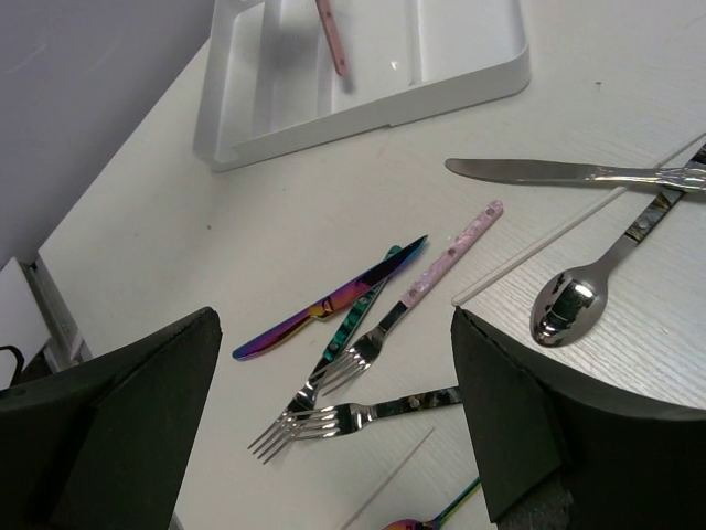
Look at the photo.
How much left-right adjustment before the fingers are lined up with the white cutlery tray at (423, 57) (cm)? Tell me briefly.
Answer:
Approximately 7.5 cm right.
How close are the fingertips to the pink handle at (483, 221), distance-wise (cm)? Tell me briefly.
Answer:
About 24.1 cm straight-line.
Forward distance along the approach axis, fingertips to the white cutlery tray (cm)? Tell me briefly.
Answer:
Roughly 36.5 cm ahead of the tips.
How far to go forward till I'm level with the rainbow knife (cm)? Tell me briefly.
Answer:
The rainbow knife: 14.8 cm.
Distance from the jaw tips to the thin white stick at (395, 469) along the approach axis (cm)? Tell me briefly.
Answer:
0.9 cm.
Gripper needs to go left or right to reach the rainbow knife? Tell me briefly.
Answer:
Right, I think.
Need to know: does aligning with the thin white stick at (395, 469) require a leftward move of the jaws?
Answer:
No
